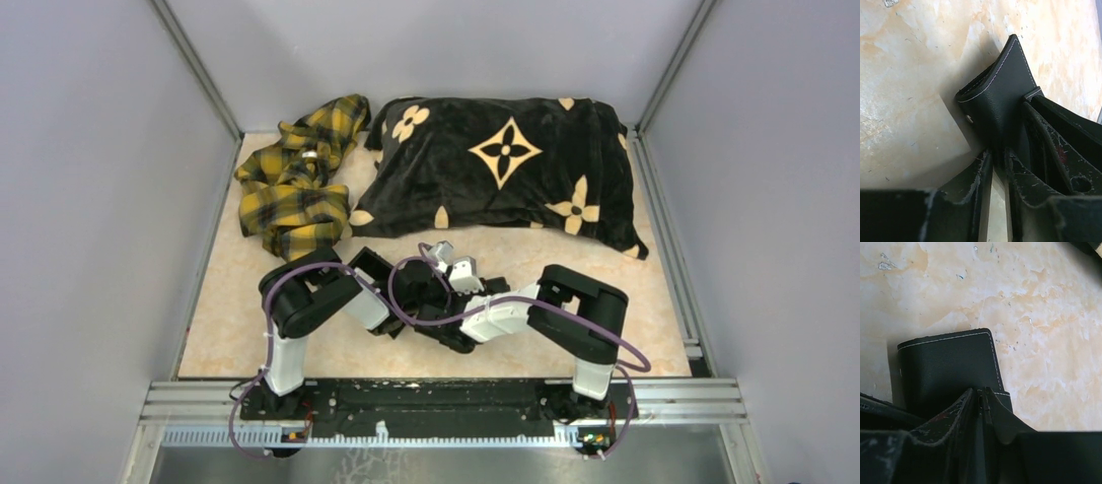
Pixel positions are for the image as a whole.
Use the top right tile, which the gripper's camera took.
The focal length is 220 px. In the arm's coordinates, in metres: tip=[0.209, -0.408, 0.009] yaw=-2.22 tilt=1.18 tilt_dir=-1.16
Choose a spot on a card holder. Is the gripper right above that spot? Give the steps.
Card holder: at (999, 90)
Where the gripper would land: (995, 149)
Error right in the picture ≈ -0.010 m
Error up in the picture ≈ 0.038 m
Picture right, in the arm's axes = (cos(yaw), sin(yaw)) = (cos(-2.22), sin(-2.22)) = (-0.605, -0.797)
Picture up, in the arm's axes = (-sin(yaw), cos(yaw)) = (0.797, -0.605)
Move = error right * picture right + error up * picture up = -0.010 * (-0.605, -0.797) + 0.038 * (0.797, -0.605) = (0.036, -0.015) m
New position = tip + move = (0.209, -0.408) + (0.036, -0.015) = (0.245, -0.423) m
Length of the move = sqrt(0.036^2 + (-0.015)^2) = 0.039 m
Lined up (within 0.02 m)? 0.039 >= 0.02, so no
